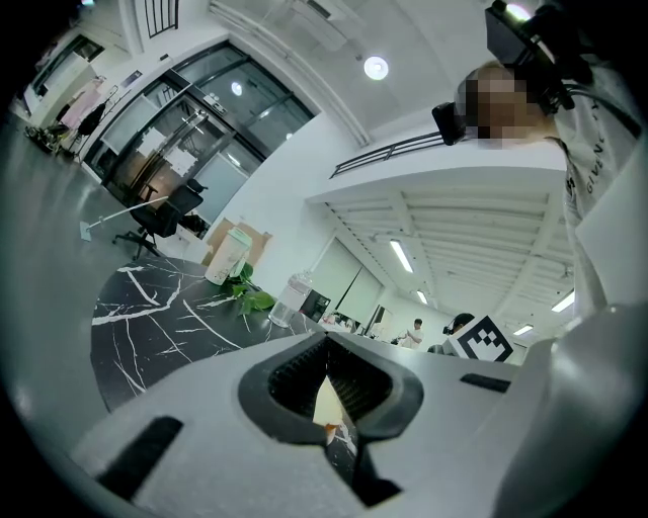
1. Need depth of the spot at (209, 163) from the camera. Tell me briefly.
I'd estimate 7.8 ft.
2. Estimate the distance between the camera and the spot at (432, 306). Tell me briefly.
It's 15.4 ft away.
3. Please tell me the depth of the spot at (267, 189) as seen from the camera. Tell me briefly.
Depth: 9.5 ft.
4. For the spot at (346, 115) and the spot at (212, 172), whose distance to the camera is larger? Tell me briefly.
The spot at (346, 115) is farther.
